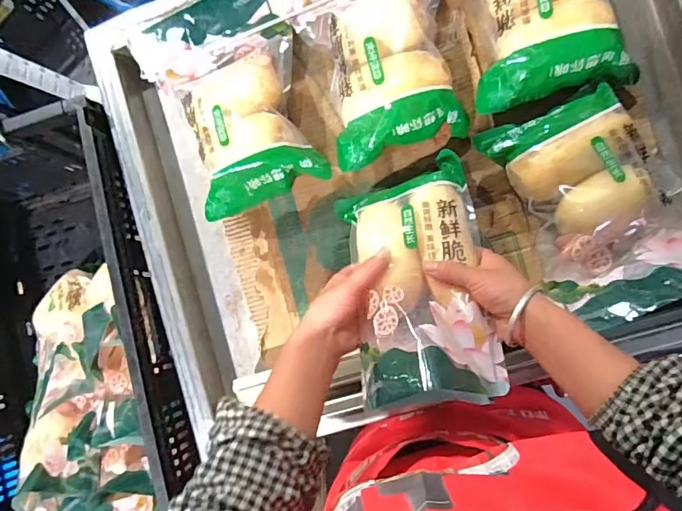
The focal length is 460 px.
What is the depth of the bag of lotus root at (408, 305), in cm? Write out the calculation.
Edges: (439, 153), (489, 401)
Actual size ≈ 27.0 cm
Size in pixels = √((489 − 439)² + (401 − 153)²) = 253 px
Distance = focal length × actual size / size in pixels = 460 × 27.0 / 253 = 49.1 cm
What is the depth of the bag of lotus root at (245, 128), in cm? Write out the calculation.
Edges: (141, 36), (214, 222)
Actual size ≈ 25.4 cm
Size in pixels = √((214 − 141)² + (222 − 36)²) = 200 px
Distance = focal length × actual size / size in pixels = 460 × 25.4 / 200 = 58.4 cm
